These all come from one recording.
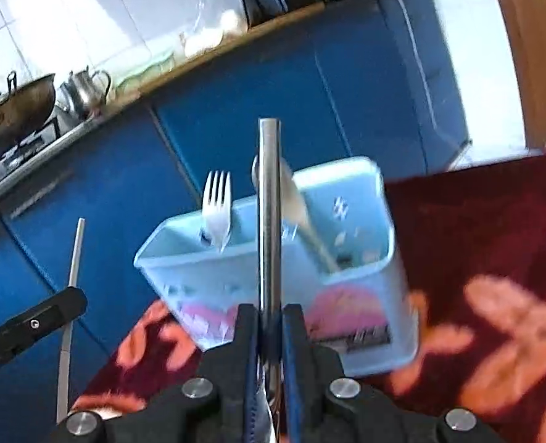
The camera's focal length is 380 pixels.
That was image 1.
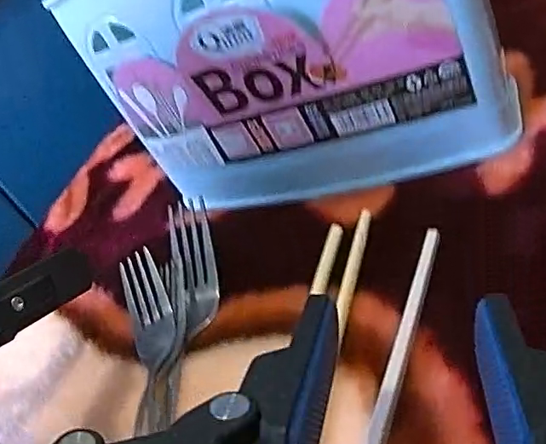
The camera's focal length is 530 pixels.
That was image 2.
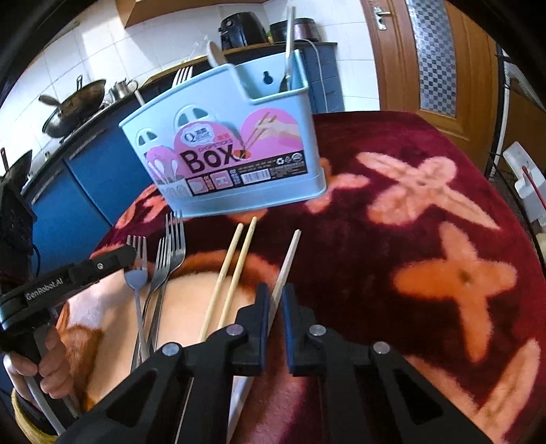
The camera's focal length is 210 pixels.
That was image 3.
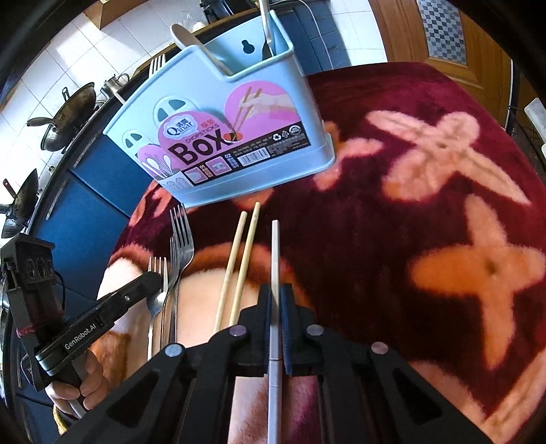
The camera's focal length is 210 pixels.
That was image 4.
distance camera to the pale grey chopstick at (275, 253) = 13.4 centimeters.
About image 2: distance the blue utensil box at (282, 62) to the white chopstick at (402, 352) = 11.9 centimeters.
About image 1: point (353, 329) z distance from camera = 25.5 centimeters.
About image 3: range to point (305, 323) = 8.5 centimeters.
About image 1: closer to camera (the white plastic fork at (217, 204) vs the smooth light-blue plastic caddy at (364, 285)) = The smooth light-blue plastic caddy.
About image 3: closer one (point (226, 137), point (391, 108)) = Point (226, 137).
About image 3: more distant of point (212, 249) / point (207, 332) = Point (212, 249).
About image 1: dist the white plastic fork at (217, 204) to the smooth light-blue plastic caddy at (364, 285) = 13.3 centimeters.
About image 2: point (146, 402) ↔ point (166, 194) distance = 15.2 centimeters.
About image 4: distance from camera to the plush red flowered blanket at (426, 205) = 11.1 centimeters.
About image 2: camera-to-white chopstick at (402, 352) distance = 15.8 centimeters.
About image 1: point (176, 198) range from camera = 81.2 centimeters.
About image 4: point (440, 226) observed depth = 9.9 centimeters.
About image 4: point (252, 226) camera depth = 15.7 centimeters.
